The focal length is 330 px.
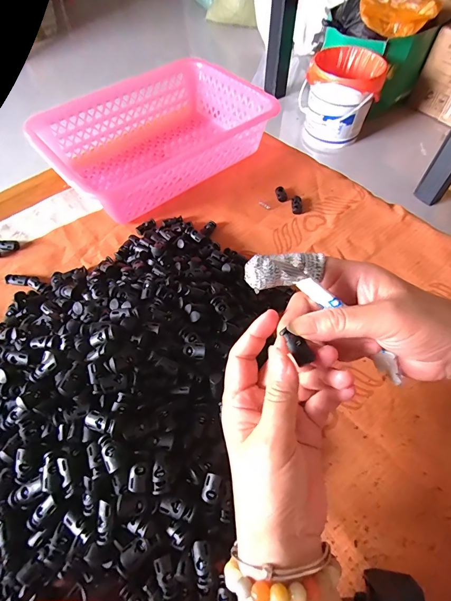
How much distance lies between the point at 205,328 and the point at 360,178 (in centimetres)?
146.4

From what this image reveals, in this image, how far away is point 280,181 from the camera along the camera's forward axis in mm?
486

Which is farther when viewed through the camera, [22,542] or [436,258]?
[436,258]

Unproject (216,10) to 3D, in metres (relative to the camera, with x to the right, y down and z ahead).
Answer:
(-0.055, -1.738, 1.971)

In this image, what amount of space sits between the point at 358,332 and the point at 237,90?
18.25 inches

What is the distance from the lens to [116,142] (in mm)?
535

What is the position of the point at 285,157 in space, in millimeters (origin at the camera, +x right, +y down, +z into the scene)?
(95, -226, 518)

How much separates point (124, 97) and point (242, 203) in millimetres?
254

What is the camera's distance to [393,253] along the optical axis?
1.350 ft

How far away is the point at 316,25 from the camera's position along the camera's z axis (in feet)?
5.387

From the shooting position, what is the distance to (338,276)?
22.7 centimetres

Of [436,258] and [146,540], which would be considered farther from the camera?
[436,258]

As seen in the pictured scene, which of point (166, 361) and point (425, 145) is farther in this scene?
point (425, 145)

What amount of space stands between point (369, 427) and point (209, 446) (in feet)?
0.492

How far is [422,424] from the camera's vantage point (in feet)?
0.998

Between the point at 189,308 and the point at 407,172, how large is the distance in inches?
61.06

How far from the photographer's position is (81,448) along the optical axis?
0.249 m

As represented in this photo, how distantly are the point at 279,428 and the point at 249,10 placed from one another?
236.3cm

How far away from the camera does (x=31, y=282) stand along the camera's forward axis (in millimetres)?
385

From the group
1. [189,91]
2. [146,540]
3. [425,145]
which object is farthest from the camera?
[425,145]

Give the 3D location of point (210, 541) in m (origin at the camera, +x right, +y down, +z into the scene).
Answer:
(-0.011, 0.170, 0.233)

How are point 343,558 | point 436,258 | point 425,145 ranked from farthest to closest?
point 425,145, point 436,258, point 343,558

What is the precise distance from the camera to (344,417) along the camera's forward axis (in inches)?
12.14
